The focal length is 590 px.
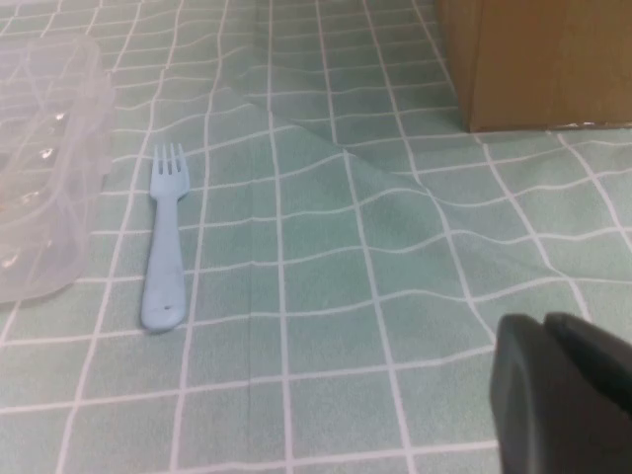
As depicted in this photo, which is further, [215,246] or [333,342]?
[215,246]

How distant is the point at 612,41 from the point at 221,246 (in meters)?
0.262

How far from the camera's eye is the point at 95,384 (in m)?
0.282

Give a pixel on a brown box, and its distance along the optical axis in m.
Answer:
[538,58], 0.370 m

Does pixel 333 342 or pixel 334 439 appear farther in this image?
pixel 333 342

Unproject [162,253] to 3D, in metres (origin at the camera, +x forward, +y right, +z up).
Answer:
(0.337, -0.082, -0.005)

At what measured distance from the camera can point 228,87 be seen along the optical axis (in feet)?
1.609

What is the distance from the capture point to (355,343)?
11.15 inches

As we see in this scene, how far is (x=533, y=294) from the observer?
294 millimetres

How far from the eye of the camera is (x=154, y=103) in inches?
19.03

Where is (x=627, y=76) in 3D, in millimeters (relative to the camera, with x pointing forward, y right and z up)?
(372, 197, 104)

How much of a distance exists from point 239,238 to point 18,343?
0.418 feet

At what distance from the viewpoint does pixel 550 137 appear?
397 millimetres

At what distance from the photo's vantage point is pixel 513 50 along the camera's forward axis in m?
0.369

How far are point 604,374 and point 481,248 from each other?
0.238 m

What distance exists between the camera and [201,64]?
1.751 ft

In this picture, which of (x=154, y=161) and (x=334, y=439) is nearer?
(x=334, y=439)

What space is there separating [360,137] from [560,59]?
0.134 metres
